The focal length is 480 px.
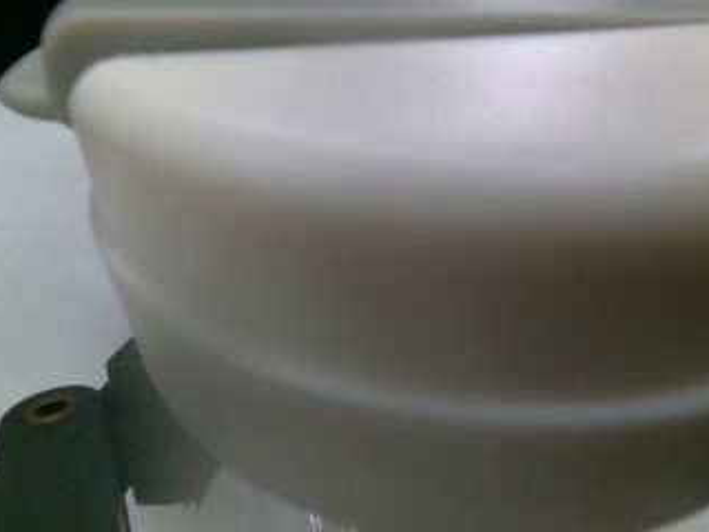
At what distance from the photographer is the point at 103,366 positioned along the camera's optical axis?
0.164 meters

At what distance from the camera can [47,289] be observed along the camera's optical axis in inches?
7.68

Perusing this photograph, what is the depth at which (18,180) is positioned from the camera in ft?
0.867

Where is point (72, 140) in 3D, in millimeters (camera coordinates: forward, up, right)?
(303, 76, -172)

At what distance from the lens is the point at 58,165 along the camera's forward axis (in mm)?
278

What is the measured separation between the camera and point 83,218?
235 mm

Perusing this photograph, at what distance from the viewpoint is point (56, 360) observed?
0.167 meters

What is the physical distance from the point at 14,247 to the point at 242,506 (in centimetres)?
16.4

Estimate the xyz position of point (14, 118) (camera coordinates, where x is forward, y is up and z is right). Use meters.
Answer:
(0.331, 0.097, -0.224)

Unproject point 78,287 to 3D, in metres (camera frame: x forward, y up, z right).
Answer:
(0.196, -0.008, -0.108)

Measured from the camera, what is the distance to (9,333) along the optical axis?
17.7 cm

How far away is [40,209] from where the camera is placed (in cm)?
24.2

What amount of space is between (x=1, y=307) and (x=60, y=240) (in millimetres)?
42

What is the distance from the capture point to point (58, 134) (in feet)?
1.022
